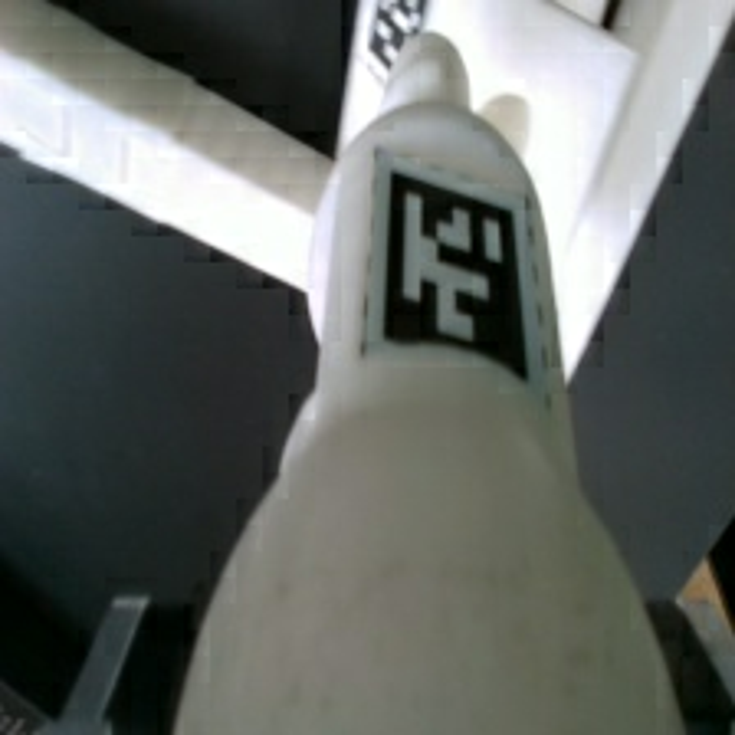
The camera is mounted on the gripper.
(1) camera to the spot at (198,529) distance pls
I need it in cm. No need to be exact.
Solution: 30 cm
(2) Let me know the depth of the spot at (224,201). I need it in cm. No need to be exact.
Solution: 19 cm
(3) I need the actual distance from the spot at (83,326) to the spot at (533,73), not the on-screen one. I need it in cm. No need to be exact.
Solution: 21 cm
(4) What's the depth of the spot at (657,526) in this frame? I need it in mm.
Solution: 305 mm
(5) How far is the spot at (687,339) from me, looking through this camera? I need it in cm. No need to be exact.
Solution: 26 cm
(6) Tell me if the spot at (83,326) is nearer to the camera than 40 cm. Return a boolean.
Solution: True
